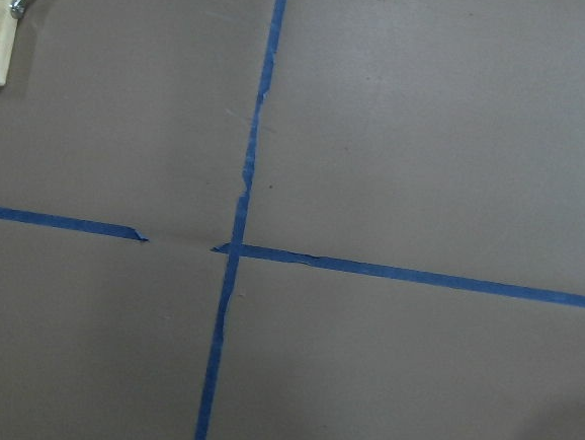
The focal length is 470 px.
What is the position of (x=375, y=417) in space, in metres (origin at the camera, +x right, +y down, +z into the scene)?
(0.069, 0.162, 0.386)

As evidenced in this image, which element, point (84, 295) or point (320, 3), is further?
point (320, 3)

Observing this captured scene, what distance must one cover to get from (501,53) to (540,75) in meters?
0.041

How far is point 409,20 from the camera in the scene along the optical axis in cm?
42.0

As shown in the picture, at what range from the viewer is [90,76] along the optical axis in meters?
0.415

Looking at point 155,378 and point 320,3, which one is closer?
point 155,378

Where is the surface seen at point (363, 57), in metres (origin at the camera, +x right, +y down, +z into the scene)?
(0.064, -0.146, 0.417)

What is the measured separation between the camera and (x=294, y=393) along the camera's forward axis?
0.387 metres

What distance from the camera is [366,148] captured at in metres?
0.408

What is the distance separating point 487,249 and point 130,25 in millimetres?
372

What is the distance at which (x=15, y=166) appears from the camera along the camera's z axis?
1.333 ft

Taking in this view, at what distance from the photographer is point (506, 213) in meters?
0.403

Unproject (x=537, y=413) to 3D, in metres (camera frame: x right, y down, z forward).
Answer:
(0.204, 0.161, 0.386)

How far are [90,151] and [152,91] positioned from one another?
74mm

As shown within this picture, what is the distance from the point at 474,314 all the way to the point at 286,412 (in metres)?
0.176

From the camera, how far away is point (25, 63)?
0.416m

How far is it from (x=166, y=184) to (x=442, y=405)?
29.7cm

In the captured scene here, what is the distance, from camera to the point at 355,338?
39.2 centimetres

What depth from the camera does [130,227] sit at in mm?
401

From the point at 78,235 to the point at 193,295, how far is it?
110mm
